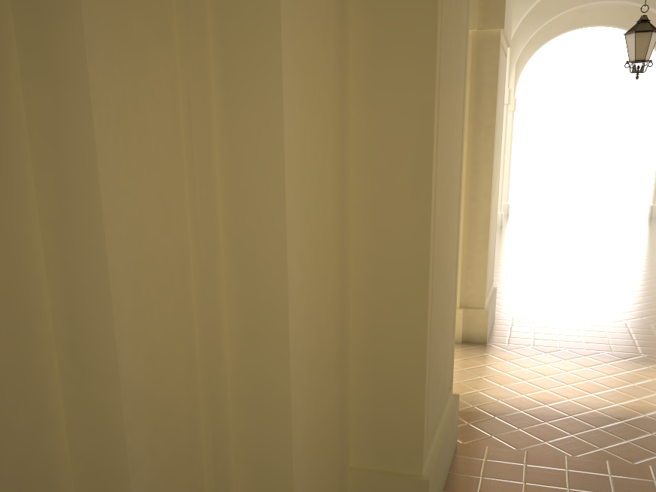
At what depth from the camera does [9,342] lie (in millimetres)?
2100

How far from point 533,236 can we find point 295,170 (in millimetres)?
16435

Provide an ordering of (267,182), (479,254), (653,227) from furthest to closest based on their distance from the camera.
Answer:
1. (653,227)
2. (479,254)
3. (267,182)

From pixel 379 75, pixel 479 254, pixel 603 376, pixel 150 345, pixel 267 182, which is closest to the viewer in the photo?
pixel 150 345

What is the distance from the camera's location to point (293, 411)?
2934 mm

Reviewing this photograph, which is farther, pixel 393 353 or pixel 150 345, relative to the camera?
pixel 393 353

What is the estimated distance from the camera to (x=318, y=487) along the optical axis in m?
3.34

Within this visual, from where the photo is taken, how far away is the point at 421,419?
3.78 metres

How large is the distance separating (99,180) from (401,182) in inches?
73.6

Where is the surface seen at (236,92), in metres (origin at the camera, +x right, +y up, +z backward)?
(-0.37, 0.61, -2.79)

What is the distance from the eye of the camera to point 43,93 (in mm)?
2165

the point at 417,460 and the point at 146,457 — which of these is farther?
the point at 417,460

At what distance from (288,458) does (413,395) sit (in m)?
1.07

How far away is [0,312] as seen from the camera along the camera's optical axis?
207 cm

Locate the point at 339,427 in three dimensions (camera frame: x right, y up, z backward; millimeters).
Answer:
(65, -1034, -3675)

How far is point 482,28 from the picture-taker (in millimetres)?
7662

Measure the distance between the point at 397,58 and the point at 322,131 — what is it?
0.66 m

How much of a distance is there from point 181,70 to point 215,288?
0.88 m

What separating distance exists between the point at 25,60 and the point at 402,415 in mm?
2669

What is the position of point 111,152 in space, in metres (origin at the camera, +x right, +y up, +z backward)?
(-0.71, 0.30, -2.21)

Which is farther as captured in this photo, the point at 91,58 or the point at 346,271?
the point at 346,271

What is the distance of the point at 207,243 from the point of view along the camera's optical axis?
9.08 ft

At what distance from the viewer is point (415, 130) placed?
3578mm
